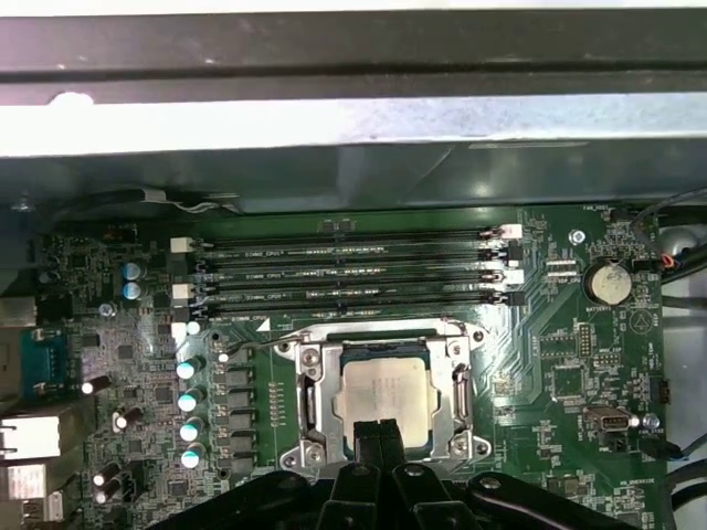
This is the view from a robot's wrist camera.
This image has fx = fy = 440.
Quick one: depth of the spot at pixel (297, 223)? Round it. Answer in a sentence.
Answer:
In this image, the depth of the spot at pixel (297, 223) is roughly 21 centimetres.
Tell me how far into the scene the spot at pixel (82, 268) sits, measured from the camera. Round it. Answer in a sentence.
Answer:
Seen from the camera, the spot at pixel (82, 268) lies at a depth of 20 centimetres.
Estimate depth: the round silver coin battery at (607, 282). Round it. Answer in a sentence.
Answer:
The photo places the round silver coin battery at (607, 282) at a depth of 21 centimetres.
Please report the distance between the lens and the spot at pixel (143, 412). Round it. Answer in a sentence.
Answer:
The spot at pixel (143, 412) lies at roughly 21 centimetres from the camera.
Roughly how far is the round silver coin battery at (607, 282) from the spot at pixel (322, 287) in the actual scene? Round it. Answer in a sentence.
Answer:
The 3D distance between the round silver coin battery at (607, 282) and the spot at pixel (322, 287) comes to 14 centimetres.
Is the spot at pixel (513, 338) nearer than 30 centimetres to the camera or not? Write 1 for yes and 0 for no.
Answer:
1
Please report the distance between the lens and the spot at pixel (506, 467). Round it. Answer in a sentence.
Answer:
The z-distance from the camera to the spot at pixel (506, 467) is 22 centimetres.
